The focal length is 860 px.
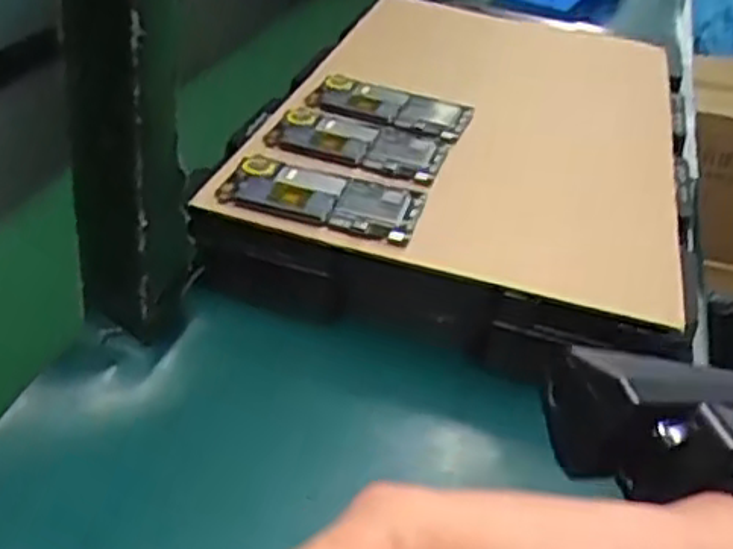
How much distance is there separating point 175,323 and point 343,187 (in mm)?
144

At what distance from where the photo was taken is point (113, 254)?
0.452 metres

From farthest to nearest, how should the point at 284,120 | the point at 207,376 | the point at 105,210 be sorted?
the point at 284,120, the point at 207,376, the point at 105,210

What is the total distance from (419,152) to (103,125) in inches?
10.68

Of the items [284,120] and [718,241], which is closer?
[284,120]

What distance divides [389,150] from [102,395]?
0.272m

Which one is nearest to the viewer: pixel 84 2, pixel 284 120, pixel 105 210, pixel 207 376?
pixel 84 2

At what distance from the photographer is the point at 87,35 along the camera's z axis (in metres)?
0.377

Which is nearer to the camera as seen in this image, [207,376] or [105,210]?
[105,210]

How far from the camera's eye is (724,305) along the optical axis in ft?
3.560

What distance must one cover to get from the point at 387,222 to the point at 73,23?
220mm

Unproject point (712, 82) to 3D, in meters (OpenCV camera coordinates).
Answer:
(0.535, -0.297, 1.348)

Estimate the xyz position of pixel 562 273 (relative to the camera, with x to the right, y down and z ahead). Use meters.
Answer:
(0.383, -0.001, 1.692)

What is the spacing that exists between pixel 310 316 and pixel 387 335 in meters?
0.052

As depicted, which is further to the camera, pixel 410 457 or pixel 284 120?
pixel 284 120

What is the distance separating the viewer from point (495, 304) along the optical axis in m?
0.502

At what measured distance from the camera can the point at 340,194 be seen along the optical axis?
0.540 meters

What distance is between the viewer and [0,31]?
0.811 meters

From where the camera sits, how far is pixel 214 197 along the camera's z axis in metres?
0.524

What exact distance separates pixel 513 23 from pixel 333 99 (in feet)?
1.202

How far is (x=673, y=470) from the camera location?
231 mm

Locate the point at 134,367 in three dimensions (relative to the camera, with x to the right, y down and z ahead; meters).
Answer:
(-0.129, 0.052, 0.469)

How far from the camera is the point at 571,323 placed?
49.7 centimetres
